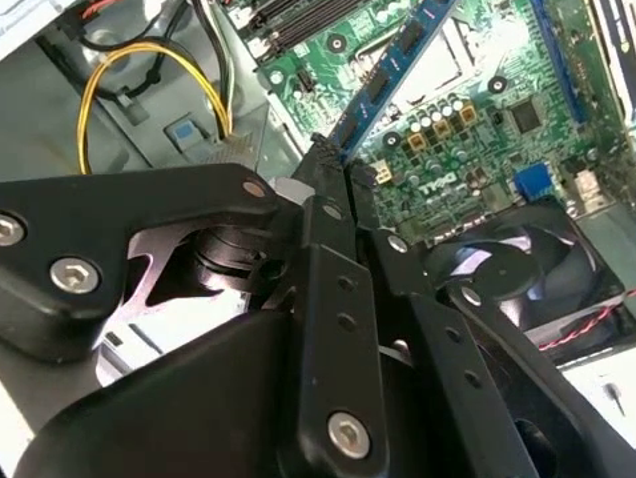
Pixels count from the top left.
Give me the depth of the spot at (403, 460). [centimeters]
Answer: It's about 7.4cm away.
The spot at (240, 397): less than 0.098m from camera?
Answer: Yep.
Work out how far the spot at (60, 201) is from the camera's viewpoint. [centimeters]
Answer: Maybe 8.2cm.
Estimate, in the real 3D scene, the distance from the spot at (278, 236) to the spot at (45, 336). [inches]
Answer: Around 2.2in.
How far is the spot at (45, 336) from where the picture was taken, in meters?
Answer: 0.068m from the camera.
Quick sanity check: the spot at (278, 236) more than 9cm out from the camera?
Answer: Yep.
